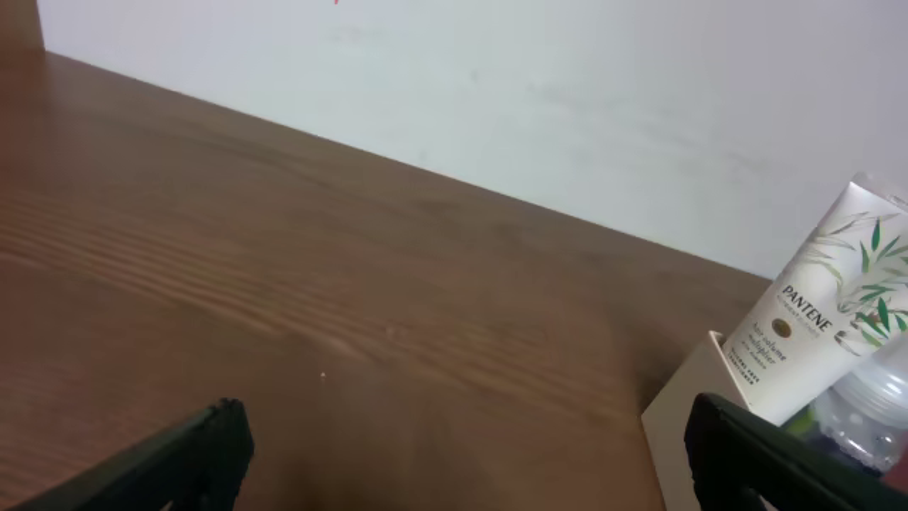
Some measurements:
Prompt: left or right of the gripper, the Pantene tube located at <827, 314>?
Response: right

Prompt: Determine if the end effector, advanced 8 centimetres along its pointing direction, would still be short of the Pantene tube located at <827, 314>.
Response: yes

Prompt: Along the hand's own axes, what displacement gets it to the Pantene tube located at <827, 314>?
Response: right: 19.6 centimetres, then down: 6.1 centimetres, then forward: 13.3 centimetres

